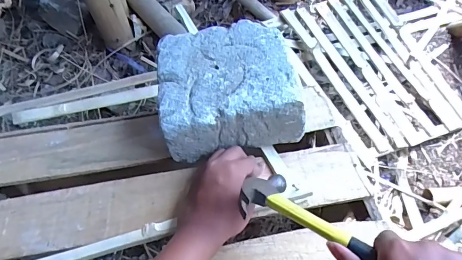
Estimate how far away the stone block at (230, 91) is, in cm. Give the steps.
Edge pixels: (158, 114), (302, 85)
True size ≈ 21.8 cm
Size in pixels = √((302 − 158)² + (114 − 85)²) = 147 px
Focal length ≈ 370 px
Distance from the camera = focal length × true size / size in pixels = 370 × 21.8 / 147 = 54.9 cm
